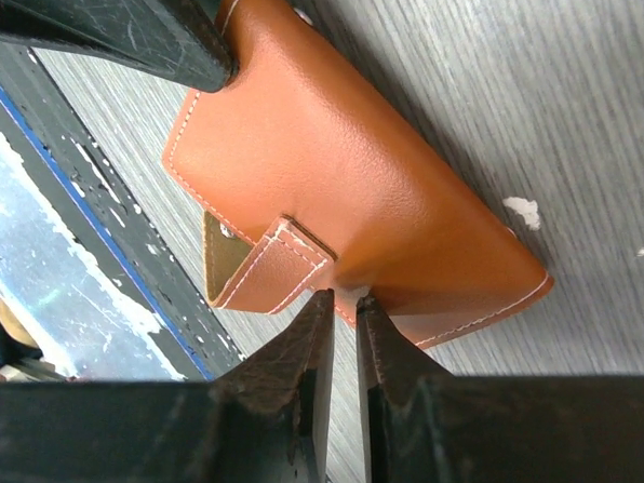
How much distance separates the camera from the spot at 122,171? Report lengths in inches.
9.2 inches.
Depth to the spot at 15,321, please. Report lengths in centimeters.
83.6 centimeters.
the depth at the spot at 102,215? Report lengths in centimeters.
28.3 centimeters.
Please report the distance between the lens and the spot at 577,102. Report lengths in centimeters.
9.1 centimeters.
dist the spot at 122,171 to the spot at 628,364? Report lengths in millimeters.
223 millimeters.
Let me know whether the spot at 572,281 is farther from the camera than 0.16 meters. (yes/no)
No.
